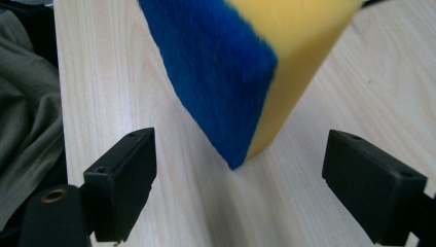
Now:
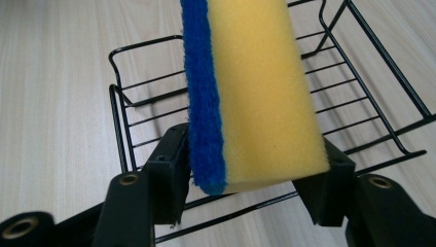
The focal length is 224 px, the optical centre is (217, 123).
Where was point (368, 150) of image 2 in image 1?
out of view
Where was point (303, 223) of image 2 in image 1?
out of view
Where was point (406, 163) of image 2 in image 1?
out of view
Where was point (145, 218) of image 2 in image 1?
on the gripper
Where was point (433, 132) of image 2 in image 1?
out of view
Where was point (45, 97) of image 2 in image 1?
out of view
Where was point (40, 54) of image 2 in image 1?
out of view
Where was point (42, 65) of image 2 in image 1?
out of view
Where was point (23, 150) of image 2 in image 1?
out of view
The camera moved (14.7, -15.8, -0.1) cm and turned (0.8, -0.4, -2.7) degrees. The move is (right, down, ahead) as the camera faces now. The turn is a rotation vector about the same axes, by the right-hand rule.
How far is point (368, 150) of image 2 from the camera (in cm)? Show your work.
Same point in image 1: out of view, so can't triangulate
Estimated depth ~ 19.8 cm
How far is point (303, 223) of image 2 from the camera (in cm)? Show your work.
Same point in image 1: out of view, so can't triangulate
Estimated depth ~ 17.9 cm
